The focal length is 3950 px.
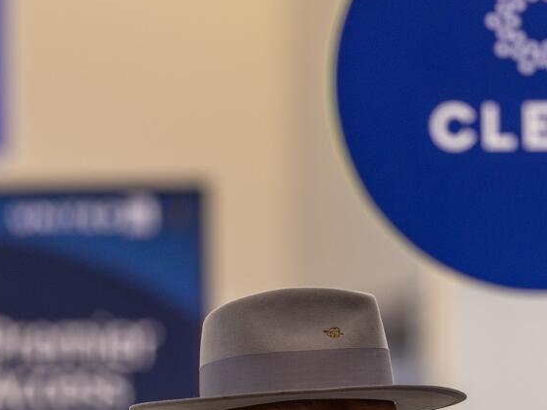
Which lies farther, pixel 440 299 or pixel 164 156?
pixel 164 156

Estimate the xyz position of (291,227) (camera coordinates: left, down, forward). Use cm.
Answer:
(-12, 15, 2669)

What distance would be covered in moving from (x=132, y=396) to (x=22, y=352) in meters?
0.34

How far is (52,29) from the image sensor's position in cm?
2619

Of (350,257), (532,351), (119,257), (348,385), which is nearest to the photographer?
(348,385)

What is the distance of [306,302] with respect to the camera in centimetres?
404

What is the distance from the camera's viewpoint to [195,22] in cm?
2672

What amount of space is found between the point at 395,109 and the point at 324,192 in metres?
21.9

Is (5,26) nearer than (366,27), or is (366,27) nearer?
(366,27)

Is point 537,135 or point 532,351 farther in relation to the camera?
point 532,351

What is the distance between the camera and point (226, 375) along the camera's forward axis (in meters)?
3.98

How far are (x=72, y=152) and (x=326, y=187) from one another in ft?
5.58

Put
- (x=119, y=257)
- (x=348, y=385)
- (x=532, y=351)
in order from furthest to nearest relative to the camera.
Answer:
(x=532, y=351) → (x=119, y=257) → (x=348, y=385)

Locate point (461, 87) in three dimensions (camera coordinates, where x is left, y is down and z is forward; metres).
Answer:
(-0.21, -0.13, 4.40)

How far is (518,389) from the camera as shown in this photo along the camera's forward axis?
14.6 meters

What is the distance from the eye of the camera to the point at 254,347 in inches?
156

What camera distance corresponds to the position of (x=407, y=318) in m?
23.4

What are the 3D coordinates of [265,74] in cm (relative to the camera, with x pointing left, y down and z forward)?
(5, -88, 2671)

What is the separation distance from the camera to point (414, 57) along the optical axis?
174 inches

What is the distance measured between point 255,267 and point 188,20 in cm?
172

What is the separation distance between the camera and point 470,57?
4409mm

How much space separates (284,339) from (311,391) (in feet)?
0.43

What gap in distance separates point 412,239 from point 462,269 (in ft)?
0.23
